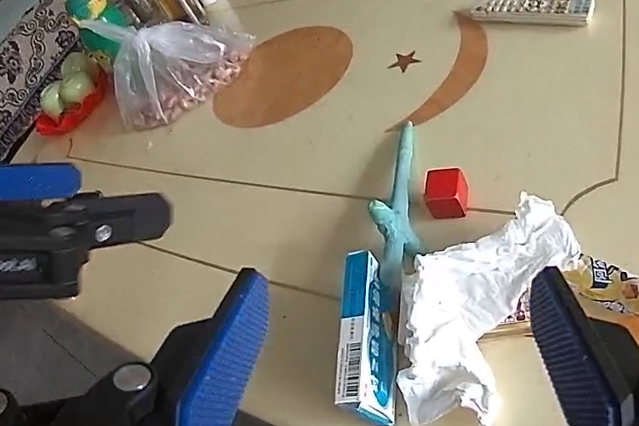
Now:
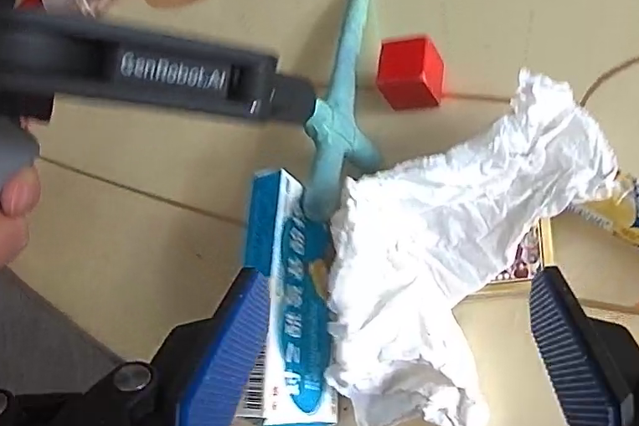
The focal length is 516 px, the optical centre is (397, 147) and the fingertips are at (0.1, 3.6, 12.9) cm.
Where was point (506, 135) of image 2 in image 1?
[512, 231]
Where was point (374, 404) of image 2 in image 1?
[424, 405]
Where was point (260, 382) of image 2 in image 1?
[358, 378]
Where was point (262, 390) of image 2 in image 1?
[359, 383]
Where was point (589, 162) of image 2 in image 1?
[563, 248]
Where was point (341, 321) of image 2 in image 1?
[414, 336]
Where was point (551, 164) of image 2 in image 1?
[539, 250]
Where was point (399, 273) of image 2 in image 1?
[444, 314]
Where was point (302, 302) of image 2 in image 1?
[380, 335]
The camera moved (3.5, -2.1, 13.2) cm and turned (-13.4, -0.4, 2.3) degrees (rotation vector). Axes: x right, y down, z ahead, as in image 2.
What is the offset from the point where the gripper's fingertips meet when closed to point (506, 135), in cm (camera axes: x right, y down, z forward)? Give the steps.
Match in image 1: (512, 231)
Lens distortion: too large to triangulate
Estimated depth: about 20.4 cm
Right of the camera = (x - centre x) * depth / focal length = (506 - 397) * 20.4 / 516 = 4.3 cm
Down from the camera = (y - centre y) * depth / focal length = (135 - 147) * 20.4 / 516 = -0.5 cm
From the fingertips = (right, down, depth) - fingertips = (4.3, -0.5, 20.4) - (0.1, 3.6, 12.9) = (4.2, -4.1, 7.5) cm
Between the fingers? no
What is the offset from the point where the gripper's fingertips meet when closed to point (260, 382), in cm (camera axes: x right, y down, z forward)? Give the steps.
Match in image 1: (358, 378)
Lens distortion: significant, but it mostly cancels in the depth
With the camera's turn undone = (358, 378) rotated by (13.4, 0.4, -2.3) degrees = (371, 246)
Shift in y = 246 - 382 = -136 px
Pixels from centre = 246 - 147 = 99 px
Depth = (focal length * move down - pixels from centre * move ahead) / shift = (516 * (-2.1) - 99 * 13.2) / (-136) = (-1083.6 - 1306.8) / (-136) = -2390.4 / (-136) = 17.6 cm
Right of the camera: about -5.2 cm
Down from the camera: about 8.9 cm
From the fingertips = (right, down, depth) - fingertips = (-5.2, 8.9, 17.6) - (0.1, 3.6, 12.9) = (-5.3, 5.3, 4.7) cm
Between the fingers? no
